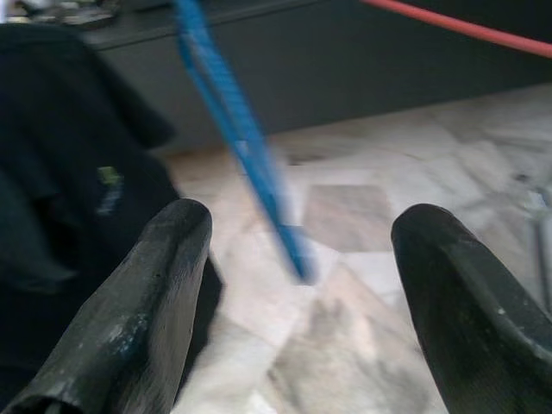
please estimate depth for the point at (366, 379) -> Roughly 609 millimetres.
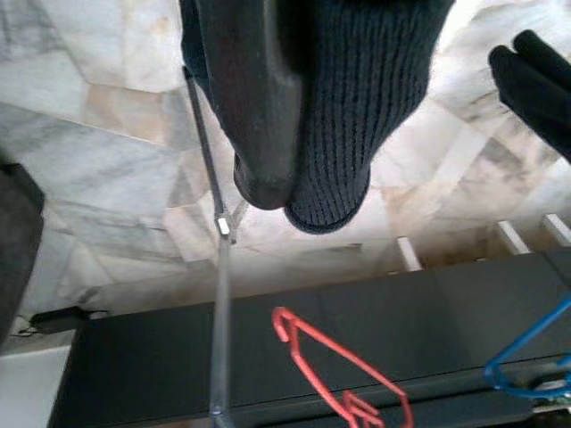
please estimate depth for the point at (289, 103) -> Roughly 81 millimetres.
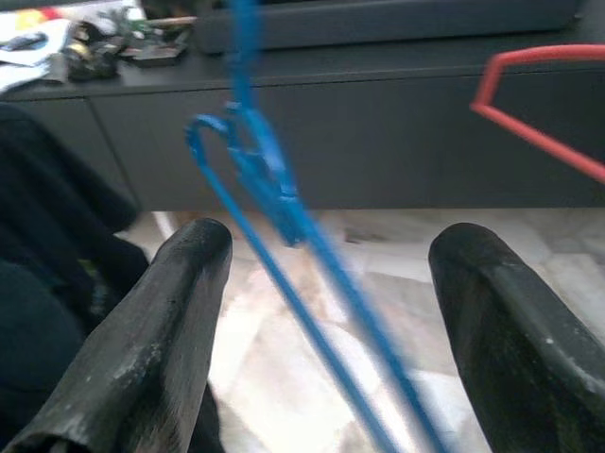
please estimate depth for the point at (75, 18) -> Roughly 856 millimetres.
